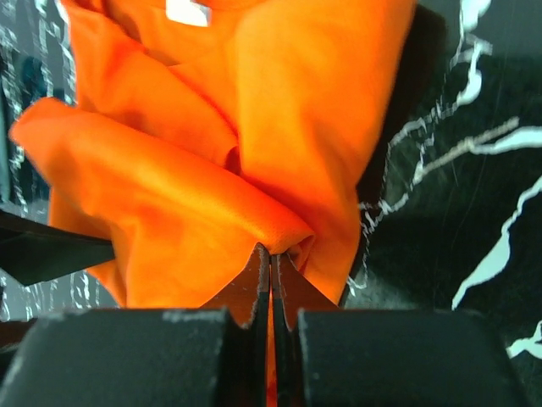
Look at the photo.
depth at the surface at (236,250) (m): 0.161
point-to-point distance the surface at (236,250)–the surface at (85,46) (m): 0.187
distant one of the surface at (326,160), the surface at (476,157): surface at (326,160)
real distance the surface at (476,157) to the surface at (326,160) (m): 0.052
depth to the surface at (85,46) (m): 0.228
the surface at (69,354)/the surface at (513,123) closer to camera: surface at (69,354)
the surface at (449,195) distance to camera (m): 0.120
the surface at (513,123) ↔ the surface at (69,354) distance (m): 0.127
